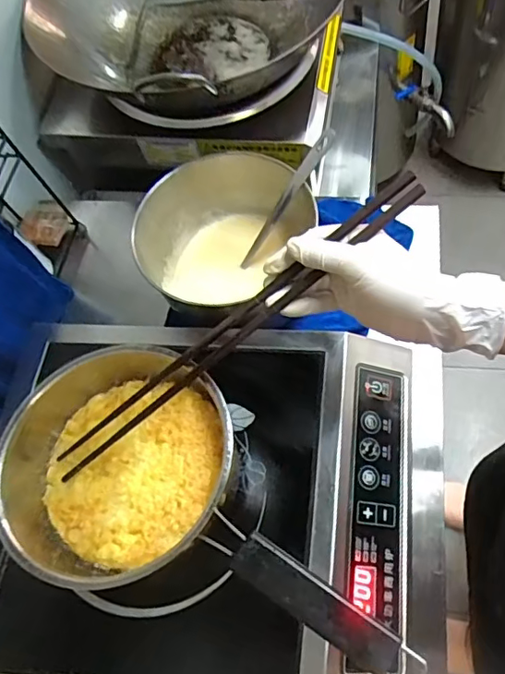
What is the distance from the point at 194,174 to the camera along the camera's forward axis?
62.8cm

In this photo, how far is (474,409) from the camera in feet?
4.226

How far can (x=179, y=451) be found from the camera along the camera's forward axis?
0.454m

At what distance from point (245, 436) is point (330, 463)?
87mm

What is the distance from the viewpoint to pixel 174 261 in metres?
0.714

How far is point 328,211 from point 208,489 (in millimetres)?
451

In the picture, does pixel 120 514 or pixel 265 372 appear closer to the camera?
pixel 120 514

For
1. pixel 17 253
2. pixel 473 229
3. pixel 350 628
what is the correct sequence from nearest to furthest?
1. pixel 350 628
2. pixel 17 253
3. pixel 473 229

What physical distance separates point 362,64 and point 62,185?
661mm

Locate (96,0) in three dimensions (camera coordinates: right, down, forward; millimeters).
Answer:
(-235, -523, 869)

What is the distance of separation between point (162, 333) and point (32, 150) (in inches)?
17.80

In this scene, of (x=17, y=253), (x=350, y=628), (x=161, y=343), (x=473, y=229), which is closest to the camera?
(x=350, y=628)

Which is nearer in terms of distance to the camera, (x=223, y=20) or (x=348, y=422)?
(x=348, y=422)

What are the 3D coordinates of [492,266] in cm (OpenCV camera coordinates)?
(84.2, -24.7, 173.4)

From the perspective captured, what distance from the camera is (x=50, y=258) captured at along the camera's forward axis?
2.530ft

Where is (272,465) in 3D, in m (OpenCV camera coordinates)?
(0.022, 0.124, 0.507)

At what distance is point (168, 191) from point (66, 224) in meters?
0.230

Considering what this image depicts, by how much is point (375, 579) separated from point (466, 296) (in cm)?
26.9

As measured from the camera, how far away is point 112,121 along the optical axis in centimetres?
82.1

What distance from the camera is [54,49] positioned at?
0.747 metres

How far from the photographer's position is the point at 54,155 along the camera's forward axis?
0.883m

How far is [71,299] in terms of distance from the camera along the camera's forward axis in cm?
77.0

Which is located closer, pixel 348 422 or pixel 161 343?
pixel 348 422
